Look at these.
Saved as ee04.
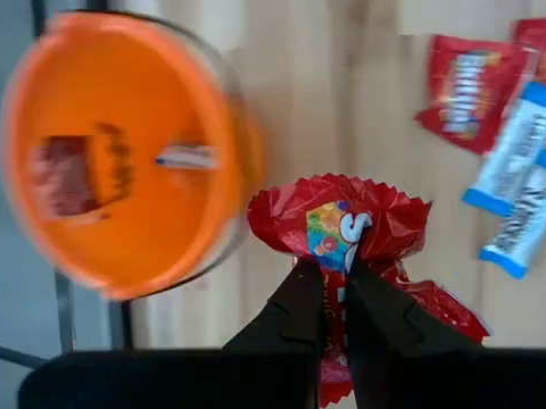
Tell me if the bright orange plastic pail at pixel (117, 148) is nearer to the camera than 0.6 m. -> yes
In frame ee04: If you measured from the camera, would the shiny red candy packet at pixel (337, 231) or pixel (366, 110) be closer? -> shiny red candy packet at pixel (337, 231)
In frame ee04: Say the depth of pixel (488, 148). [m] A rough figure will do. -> 0.26
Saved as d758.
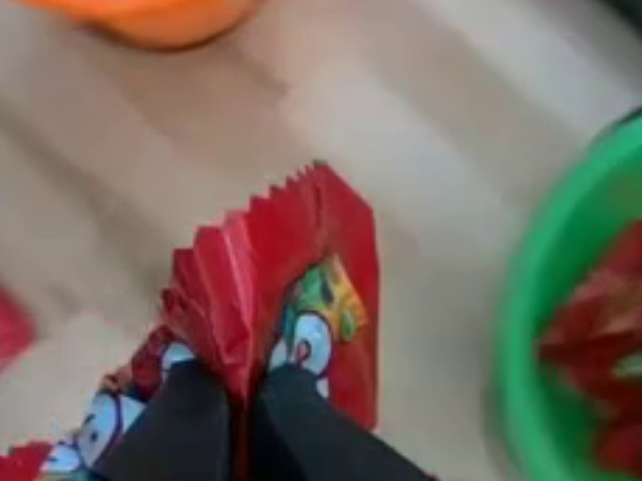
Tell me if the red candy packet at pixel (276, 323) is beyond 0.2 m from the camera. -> no
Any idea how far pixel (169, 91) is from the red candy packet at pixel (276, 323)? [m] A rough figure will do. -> 0.35
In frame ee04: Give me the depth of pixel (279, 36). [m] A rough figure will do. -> 0.31
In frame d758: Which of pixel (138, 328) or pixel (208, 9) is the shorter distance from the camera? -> pixel (208, 9)
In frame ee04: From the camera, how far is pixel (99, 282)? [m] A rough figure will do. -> 0.25
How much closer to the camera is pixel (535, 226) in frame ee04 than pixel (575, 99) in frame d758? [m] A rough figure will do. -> 0.20
